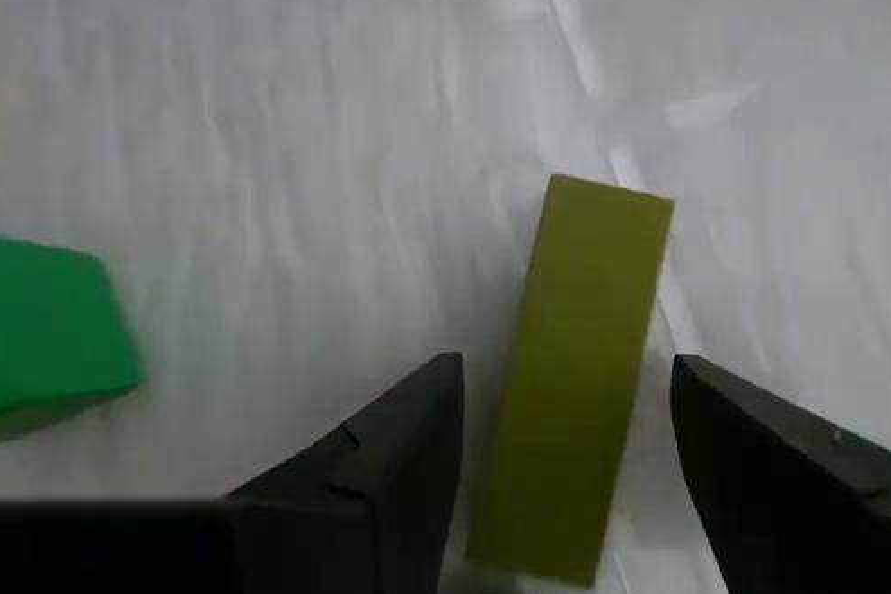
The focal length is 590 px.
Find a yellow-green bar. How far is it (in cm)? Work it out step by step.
Location: (575, 381)
Edges: (507, 367), (637, 396)
Size in the image = sqrt((637 - 507)^2 + (396 - 367)^2) = 133 px
Real size: about 2.4 cm
Depth = focal length * real size / size in the image = 590 * 2.4 / 133 = 10.6 cm
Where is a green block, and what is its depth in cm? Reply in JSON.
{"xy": [27, 345], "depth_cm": 10.0}
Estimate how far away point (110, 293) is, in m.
0.124
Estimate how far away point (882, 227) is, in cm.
12.5
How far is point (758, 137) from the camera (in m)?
0.128
